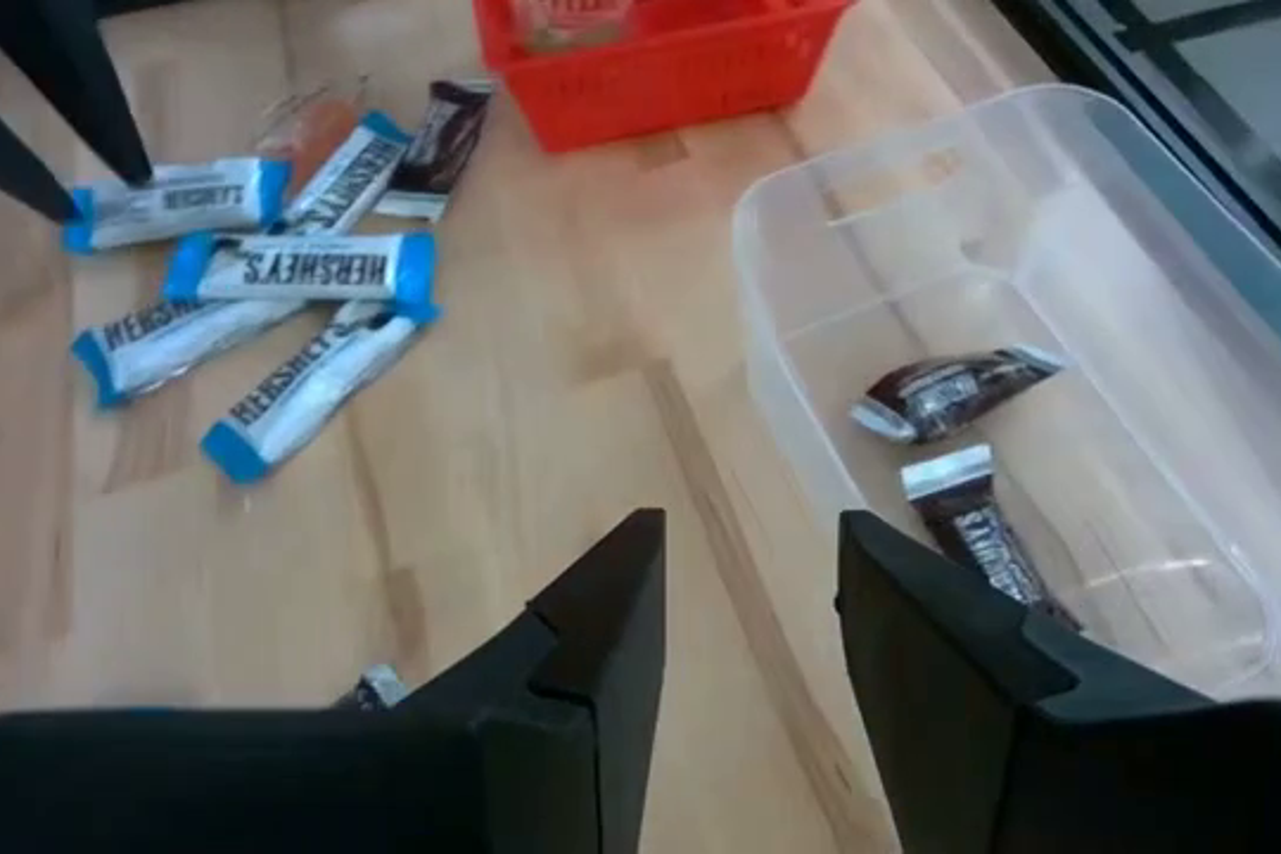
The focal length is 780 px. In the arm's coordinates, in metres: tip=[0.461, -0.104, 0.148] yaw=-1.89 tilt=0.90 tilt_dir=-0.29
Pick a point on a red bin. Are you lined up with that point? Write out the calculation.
Red bin: at (651, 58)
Going straight down, the gripper lands at: (750, 731)
Error right in the picture ≈ -0.033 m
Error up in the picture ≈ 0.244 m
Picture right, in the arm's axes = (cos(yaw), sin(yaw)) = (cos(-1.89), sin(-1.89)) = (-0.314, -0.949)
Picture up, in the arm's axes = (-sin(yaw), cos(yaw)) = (0.949, -0.314)
Move = error right × picture right + error up × picture up = -0.033 × (-0.314, -0.949) + 0.244 × (0.949, -0.314) = (0.242, -0.045) m
New position = tip + move = (0.461, -0.104) + (0.242, -0.045) = (0.703, -0.149) m
Distance to move = √(0.242² + (-0.045)²) = 0.246 m
Lined up (within 0.02 m)? 0.246 ≥ 0.02, so no
